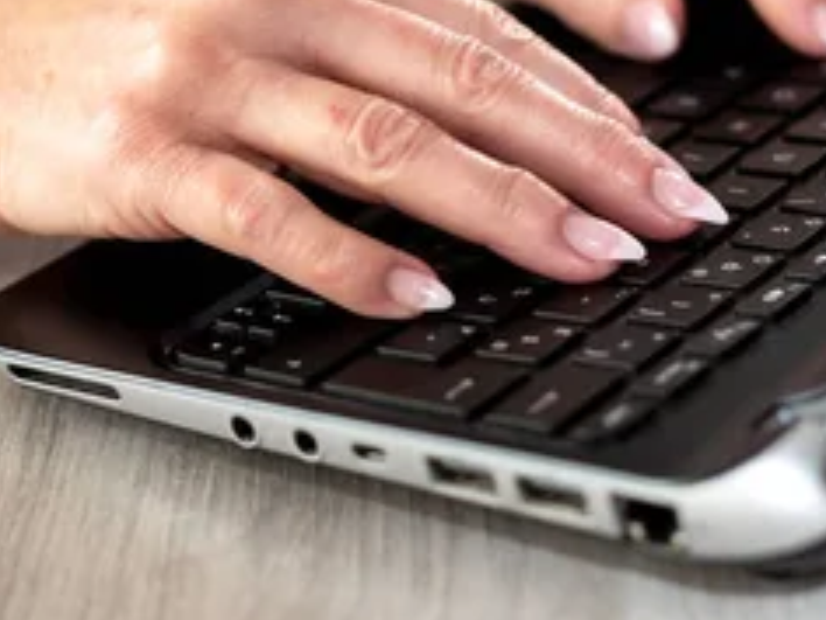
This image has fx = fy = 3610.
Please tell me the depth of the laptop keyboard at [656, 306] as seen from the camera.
About 702 mm
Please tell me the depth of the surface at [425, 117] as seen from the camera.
About 744 mm
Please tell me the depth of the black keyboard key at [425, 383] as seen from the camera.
About 689 mm
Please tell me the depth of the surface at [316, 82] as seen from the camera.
About 745 mm
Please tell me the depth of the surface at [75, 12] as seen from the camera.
About 769 mm
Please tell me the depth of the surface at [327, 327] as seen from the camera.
About 716 mm
